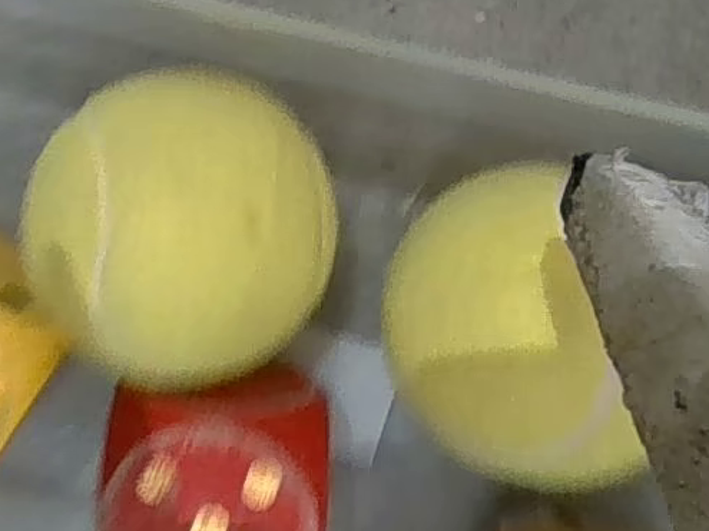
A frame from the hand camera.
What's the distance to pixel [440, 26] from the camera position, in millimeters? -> 226 millimeters
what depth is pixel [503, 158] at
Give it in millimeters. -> 233 millimeters
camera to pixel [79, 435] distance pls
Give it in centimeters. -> 23.1 centimeters
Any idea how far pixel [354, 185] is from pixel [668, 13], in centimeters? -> 8.3 centimeters
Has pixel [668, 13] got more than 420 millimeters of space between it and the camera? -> No
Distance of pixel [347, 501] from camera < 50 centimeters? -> Yes
